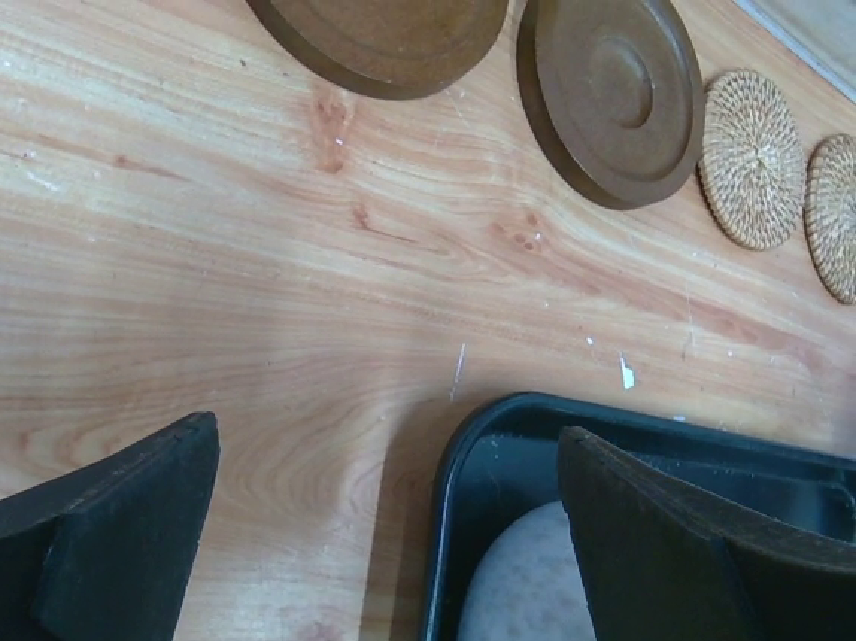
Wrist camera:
> left or right of the gripper, the tan woven coaster at <752, 163>?
right
> How far ahead of your fingertips is the tan woven coaster at <752, 163>, counting only the way the gripper faces (cm)? Just the number.
20.0
